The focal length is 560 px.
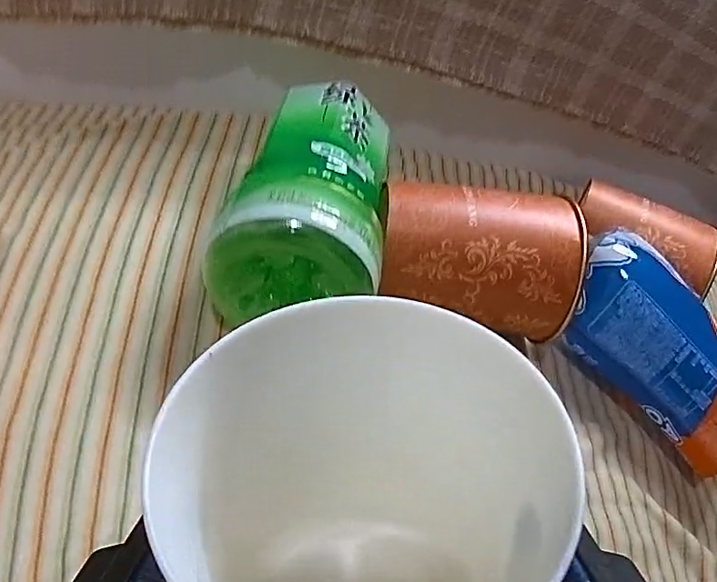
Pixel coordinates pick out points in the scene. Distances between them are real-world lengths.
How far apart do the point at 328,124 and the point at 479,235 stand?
0.079m

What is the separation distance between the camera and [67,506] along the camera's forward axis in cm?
15.6

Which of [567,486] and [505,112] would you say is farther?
[505,112]

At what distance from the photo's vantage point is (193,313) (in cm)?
22.2

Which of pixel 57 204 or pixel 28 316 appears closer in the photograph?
pixel 28 316

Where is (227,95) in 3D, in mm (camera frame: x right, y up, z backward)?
(-75, 115, -306)

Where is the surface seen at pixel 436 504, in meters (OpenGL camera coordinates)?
(0.020, -0.053, -0.132)

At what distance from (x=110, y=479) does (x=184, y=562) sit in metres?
0.100

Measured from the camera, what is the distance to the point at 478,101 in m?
0.322

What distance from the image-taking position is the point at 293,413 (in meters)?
0.119

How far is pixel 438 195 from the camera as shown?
0.227 meters

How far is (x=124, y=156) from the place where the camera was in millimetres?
271

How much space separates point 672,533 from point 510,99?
0.843 ft

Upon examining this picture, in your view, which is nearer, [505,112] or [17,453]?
[17,453]

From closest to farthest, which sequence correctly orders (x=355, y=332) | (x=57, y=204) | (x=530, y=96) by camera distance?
(x=355, y=332)
(x=57, y=204)
(x=530, y=96)

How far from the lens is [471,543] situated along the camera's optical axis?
0.123 meters

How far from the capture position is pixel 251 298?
0.205 metres

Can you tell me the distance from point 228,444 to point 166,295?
5.10 inches

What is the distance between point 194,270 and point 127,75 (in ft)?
0.452

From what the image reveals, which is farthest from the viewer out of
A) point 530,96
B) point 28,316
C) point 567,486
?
point 530,96

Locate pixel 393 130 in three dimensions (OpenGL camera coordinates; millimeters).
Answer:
(21, 100, -336)

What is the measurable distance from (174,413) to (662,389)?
22.3 centimetres

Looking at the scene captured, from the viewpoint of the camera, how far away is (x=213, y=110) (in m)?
0.312
